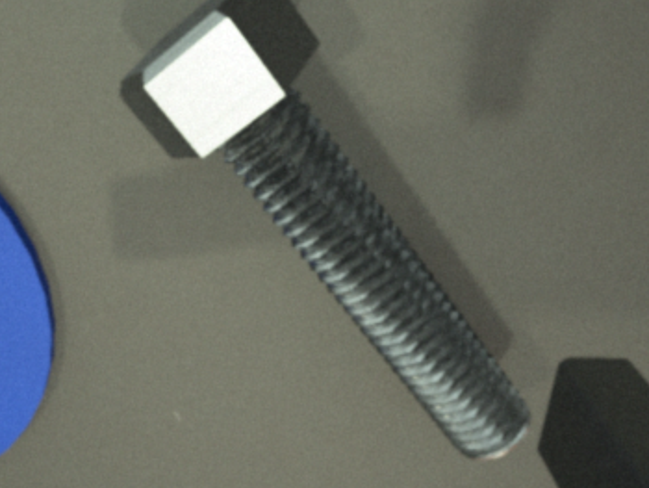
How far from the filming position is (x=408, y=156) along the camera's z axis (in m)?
0.138

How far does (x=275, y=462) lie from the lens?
165mm

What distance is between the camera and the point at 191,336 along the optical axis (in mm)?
149

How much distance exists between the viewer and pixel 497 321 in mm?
154

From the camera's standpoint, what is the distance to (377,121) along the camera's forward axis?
5.30 inches

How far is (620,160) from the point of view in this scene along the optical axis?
14.2 cm

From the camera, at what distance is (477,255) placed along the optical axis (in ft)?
0.483

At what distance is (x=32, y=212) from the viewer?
0.135m

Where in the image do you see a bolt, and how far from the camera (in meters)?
[319, 199], 0.119 meters
